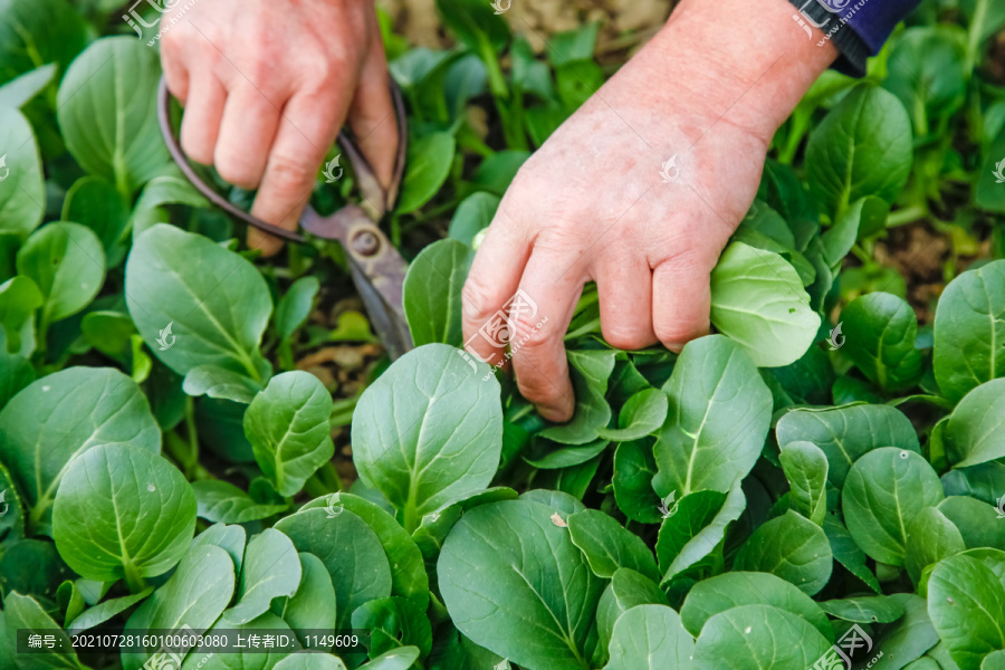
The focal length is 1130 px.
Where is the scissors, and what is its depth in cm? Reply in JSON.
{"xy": [338, 227], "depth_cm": 49.7}
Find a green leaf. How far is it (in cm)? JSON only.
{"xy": [427, 431], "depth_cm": 41.9}
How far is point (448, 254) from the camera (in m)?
0.460
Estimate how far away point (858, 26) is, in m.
0.421
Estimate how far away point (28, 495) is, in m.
0.449
